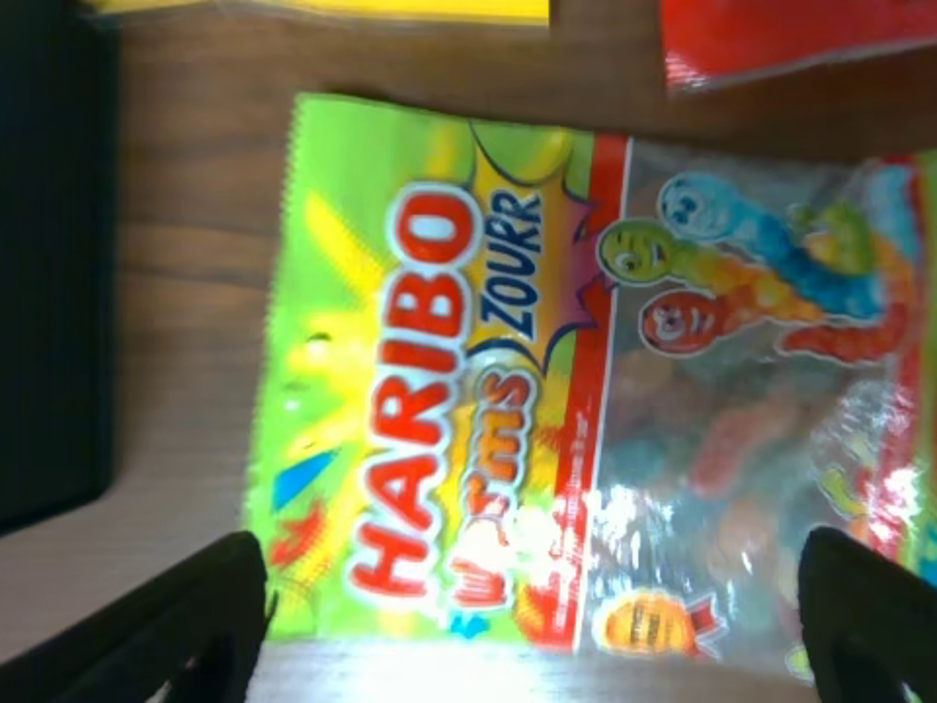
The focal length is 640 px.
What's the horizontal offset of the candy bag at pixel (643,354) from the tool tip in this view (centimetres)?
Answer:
Right 2.9 centimetres
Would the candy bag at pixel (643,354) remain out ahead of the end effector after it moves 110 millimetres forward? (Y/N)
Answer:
N
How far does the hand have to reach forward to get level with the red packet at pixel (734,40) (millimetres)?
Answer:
107 millimetres
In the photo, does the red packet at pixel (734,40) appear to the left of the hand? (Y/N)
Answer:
N
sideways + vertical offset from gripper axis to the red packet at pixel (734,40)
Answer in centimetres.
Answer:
Right 5.3 centimetres; up 7.6 centimetres
